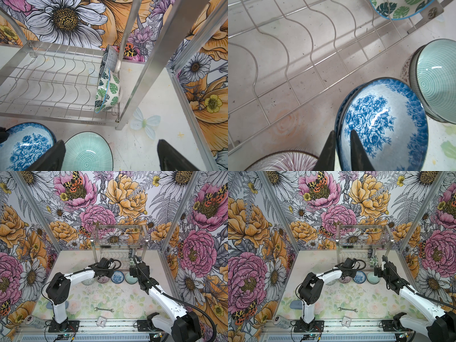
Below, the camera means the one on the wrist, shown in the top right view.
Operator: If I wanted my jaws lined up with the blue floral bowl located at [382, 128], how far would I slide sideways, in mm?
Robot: Right by 52 mm.
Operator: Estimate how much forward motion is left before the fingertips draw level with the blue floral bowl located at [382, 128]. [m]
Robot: 0.029 m.
